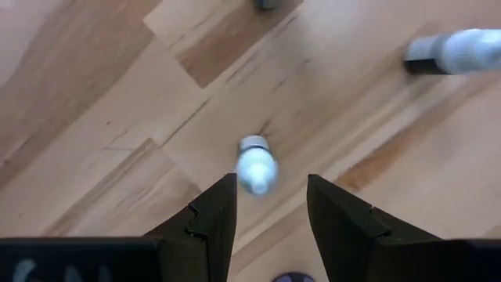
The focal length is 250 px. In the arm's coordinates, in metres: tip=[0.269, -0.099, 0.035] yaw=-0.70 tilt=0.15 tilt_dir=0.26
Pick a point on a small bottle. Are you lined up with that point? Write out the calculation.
Small bottle: at (462, 52)
Spot straight below the gripper: (265, 164)
Error right in the picture: about 0.071 m
Error up in the picture: about 0.055 m
Picture right, in the arm's axes = (cos(yaw), sin(yaw)) = (cos(-0.70), sin(-0.70)) = (0.765, -0.644)
Picture up, in the arm's axes = (-sin(yaw), cos(yaw)) = (0.644, 0.765)
Move = error right * picture right + error up * picture up = 0.071 * (0.765, -0.644) + 0.055 * (0.644, 0.765) = (0.090, -0.004) m
Goal = tip + move = (0.269, -0.099) + (0.090, -0.004) = (0.359, -0.103) m
Length of the move = sqrt(0.090^2 + (-0.004)^2) = 0.090 m
Lined up (within 0.02 m)? 0.090 >= 0.02, so no
